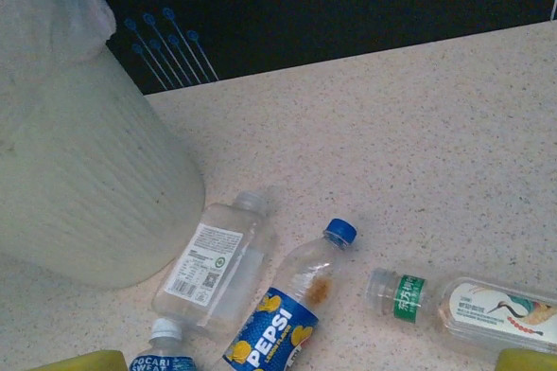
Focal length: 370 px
Moving from the green-banded bottle at (482,310) to the Pepsi bottle at (274,336), does the horizontal pixel coordinate increase?
Answer: no
For a vector drawn from the green-banded bottle at (482,310) to the Pepsi bottle at (274,336) in image coordinates, does its horizontal component point left or right?
Answer: left
